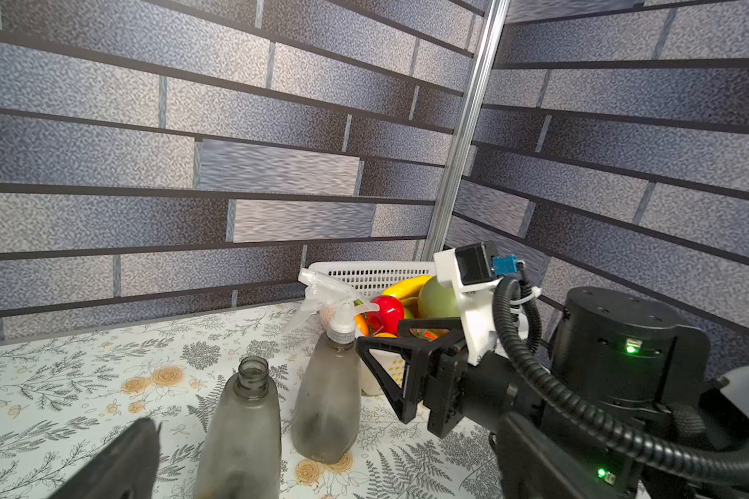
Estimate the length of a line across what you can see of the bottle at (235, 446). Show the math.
True size ≈ 6.6 cm
Endpoints: (205, 441), (280, 455)
Size in pixels = sqrt((280 - 205)^2 + (455 - 441)^2) = 76 px
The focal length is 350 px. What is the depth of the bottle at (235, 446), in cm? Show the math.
Distance = focal length * true size / size in pixels = 350 * 6.6 / 76 = 30.4 cm
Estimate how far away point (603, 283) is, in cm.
65.1
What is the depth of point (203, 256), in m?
0.64
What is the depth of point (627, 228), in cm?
61.8
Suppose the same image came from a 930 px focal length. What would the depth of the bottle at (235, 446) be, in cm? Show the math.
Distance = focal length * true size / size in pixels = 930 * 6.6 / 76 = 80.8 cm
